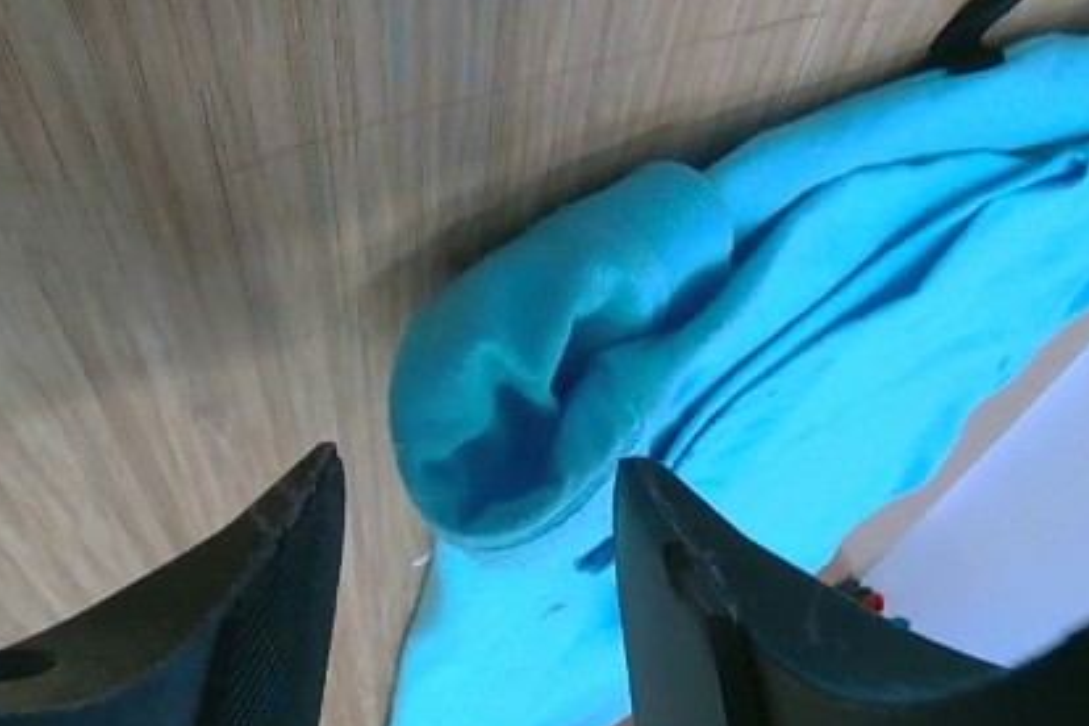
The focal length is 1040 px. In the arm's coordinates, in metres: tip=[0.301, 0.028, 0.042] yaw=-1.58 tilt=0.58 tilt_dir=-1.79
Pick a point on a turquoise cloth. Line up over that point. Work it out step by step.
Turquoise cloth: pixel (782, 322)
Going straight down, the gripper lands at: (451, 419)
Offset right in the picture ≈ 0.105 m
Offset up in the picture ≈ -0.078 m, after correcting for the viewing angle (in raw pixels, the point is above the landing spot)
Picture right, in the arm's axes = (cos(yaw), sin(yaw)) = (cos(-1.58), sin(-1.58)) = (-0.009, -1.000)
Picture up, in the arm's axes = (-sin(yaw), cos(yaw)) = (1.000, -0.009)
Move = offset right × picture right + offset up × picture up = 0.105 × (-0.009, -1.000) + (-0.078) × (1.000, -0.009) = (-0.079, -0.104) m
Goal = tip + move = (0.301, 0.028) + (-0.079, -0.104) = (0.222, -0.076) m
Distance to move = √((-0.079)² + (-0.104)²) = 0.131 m
Already lined up (within 0.02 m)? 0.131 ≥ 0.02, so no
